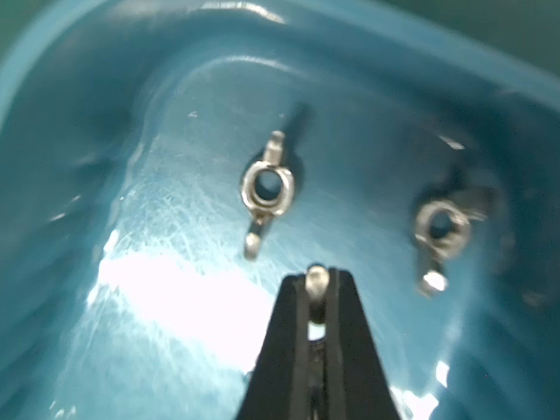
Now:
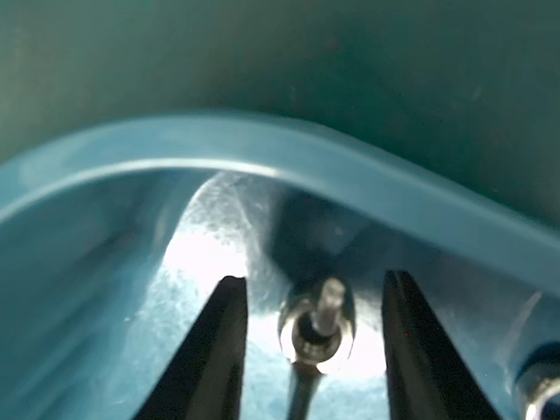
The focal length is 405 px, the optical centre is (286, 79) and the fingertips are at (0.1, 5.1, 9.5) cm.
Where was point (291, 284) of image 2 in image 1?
[248, 159]
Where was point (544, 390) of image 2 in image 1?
[427, 215]
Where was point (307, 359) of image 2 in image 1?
[261, 207]
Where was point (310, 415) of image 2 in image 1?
[263, 254]
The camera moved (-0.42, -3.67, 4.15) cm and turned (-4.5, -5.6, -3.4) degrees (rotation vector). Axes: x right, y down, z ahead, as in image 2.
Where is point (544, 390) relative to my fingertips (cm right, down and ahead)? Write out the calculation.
Match in image 1: (427, 215)
Lens distortion: small
Without the rotation = (427, 215) rotated by (4.5, 5.6, 3.4) degrees = (461, 194)
Parallax in y = 194 - 390 = -196 px
Pixels from centre = 194 - 79 = 115 px
Depth = (focal length * move down - pixels from centre * move ahead) / parallax = (405 * (-3.67) - 115 * 4.15) / (-196) = (-1486.35 - 477.25) / (-196) = -1963.6 / (-196) = 10.0 cm
Right of the camera ~ 6.4 cm
Down from the camera ~ 7.2 cm
Offset = (right, down, depth) - fingertips = (6.4, 7.2, 10.0) - (0.1, 5.1, 9.5) = (6.3, 2.1, 0.5) cm
Between the fingers? no
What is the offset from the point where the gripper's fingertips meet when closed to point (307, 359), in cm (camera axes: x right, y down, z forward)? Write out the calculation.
Match in image 1: (261, 207)
Lens distortion: small
Without the rotation = (261, 207) rotated by (4.5, 5.6, 3.4) degrees = (294, 172)
Parallax in y = 172 - 359 = -187 px
Pixels from centre = 172 - 79 = 93 px
Depth = (focal length * move down - pixels from centre * move ahead) / parallax = (405 * (-3.67) - 93 * 4.15) / (-187) = (-1486.35 - 385.95) / (-187) = -1872.3 / (-187) = 10.0 cm
Right of the camera ~ 0.5 cm
Down from the camera ~ 6.4 cm
Offset = (right, down, depth) - fingertips = (0.5, 6.4, 10.0) - (0.1, 5.1, 9.5) = (0.4, 1.3, 0.5) cm
Between the fingers? maybe
